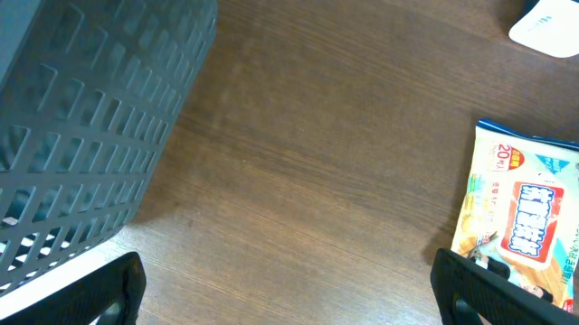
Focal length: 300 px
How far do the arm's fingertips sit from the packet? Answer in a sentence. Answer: From the fingertips, the distance to the packet comes to 15.2in.
